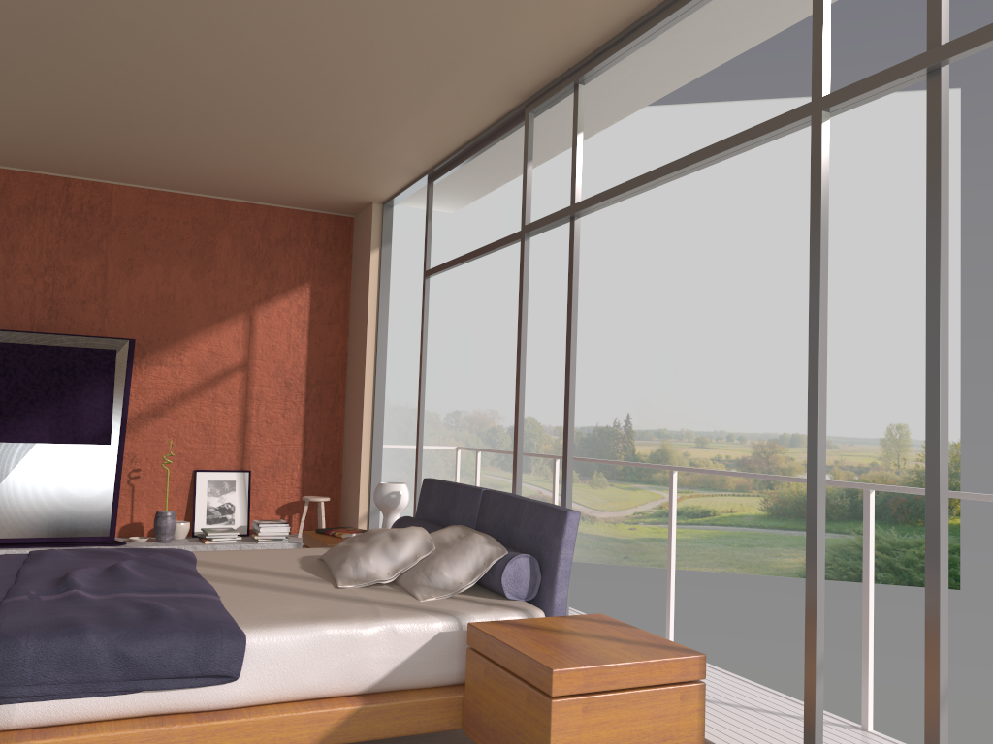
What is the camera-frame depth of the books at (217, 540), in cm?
692.5
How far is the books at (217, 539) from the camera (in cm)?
694.0
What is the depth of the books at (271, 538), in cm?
708.1
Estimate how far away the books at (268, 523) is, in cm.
708.9
